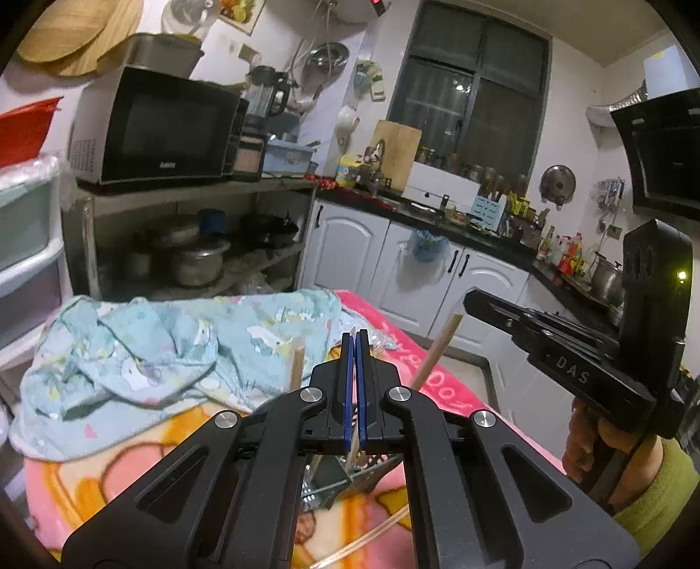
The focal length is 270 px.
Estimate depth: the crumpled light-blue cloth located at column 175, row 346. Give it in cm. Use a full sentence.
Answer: The range from the camera to the crumpled light-blue cloth located at column 175, row 346 is 33.4 cm.
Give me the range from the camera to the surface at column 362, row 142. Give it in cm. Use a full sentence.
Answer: In this image, the depth of the surface at column 362, row 142 is roughly 176.2 cm.
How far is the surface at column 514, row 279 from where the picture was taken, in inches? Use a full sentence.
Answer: In this image, the depth of the surface at column 514, row 279 is roughly 49.3 in.
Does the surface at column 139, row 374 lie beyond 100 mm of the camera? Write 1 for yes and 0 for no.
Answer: 1
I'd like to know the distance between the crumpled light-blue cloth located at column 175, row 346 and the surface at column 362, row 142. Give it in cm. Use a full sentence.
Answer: Measured point to point, the crumpled light-blue cloth located at column 175, row 346 and the surface at column 362, row 142 are 182.4 cm apart.
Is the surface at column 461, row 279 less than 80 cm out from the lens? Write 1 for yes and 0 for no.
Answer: 0
